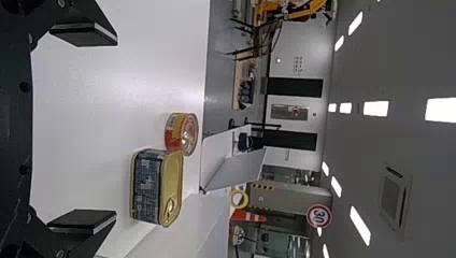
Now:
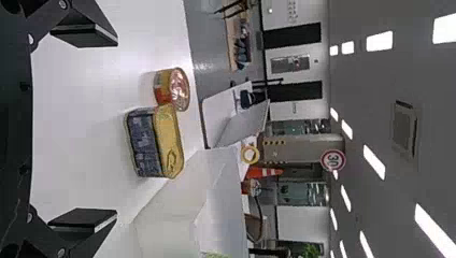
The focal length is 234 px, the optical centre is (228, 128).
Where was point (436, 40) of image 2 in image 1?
[428, 117]
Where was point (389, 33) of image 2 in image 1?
[386, 103]
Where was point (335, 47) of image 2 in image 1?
[333, 105]
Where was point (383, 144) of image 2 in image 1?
[370, 208]
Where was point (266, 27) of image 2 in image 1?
[271, 74]
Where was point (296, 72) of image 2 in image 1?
[294, 121]
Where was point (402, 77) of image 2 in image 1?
[395, 146]
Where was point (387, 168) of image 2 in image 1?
[373, 234]
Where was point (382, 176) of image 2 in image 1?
[367, 242]
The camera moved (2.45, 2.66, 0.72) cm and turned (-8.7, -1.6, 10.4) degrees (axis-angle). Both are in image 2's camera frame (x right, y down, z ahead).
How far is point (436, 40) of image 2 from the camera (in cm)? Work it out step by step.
In image 1: (428, 117)
Lens distortion: small
Corrected for the turn = (428, 117) rotated by (8.7, 1.6, -10.4) degrees = (437, 41)
Shift in x = 437 - 436 = 1 px, too small to triangulate
Estimated depth ≈ 268.3 cm
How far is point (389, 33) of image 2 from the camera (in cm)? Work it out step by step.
In image 1: (386, 103)
Lens distortion: small
Corrected for the turn = (386, 103) rotated by (8.7, 1.6, -10.4) degrees = (391, 35)
Shift in x = 391 - 389 = 2 px, too small to triangulate
Estimated depth ≈ 393.0 cm
